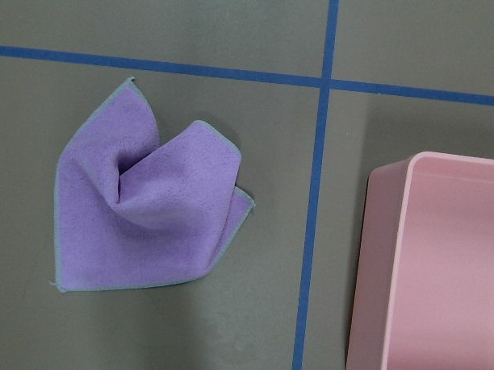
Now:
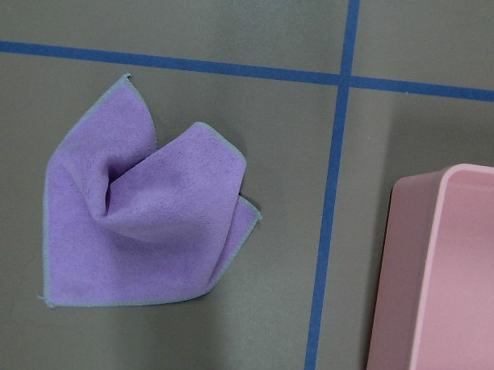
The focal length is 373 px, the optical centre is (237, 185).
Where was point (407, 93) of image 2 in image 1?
[379, 94]
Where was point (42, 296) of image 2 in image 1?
[54, 282]
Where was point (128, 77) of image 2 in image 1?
[132, 80]
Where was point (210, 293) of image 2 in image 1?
[210, 274]
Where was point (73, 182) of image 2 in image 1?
[83, 176]
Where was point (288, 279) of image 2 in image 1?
[279, 259]
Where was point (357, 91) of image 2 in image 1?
[337, 92]
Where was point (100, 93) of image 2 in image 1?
[106, 94]
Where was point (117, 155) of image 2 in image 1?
[126, 149]
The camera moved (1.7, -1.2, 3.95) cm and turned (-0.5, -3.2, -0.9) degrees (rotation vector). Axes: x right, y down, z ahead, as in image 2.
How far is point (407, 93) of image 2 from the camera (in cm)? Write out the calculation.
Same point in image 1: (379, 94)
Lens distortion: small
Corrected for the turn = (379, 94) rotated by (0.5, 3.2, 0.9) degrees = (405, 91)
Parallax in x = 405 - 407 = -2 px, too small to triangulate
Estimated depth ≈ 33.5 cm
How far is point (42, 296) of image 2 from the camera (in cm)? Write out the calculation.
Same point in image 1: (54, 282)
Lens distortion: small
Corrected for the turn = (54, 282) rotated by (0.5, 3.2, 0.9) degrees = (78, 273)
Parallax in x = 78 - 42 = 36 px
Pixels from centre = 78 - 237 = -159 px
Depth = (focal length · move right - pixels from centre · move ahead) / parallax = (373 · 1.7 - (-159) · 3.95) / 36 = (634.1 - (-628.05)) / 36 = 1262.15 / 36 = 35.1 cm
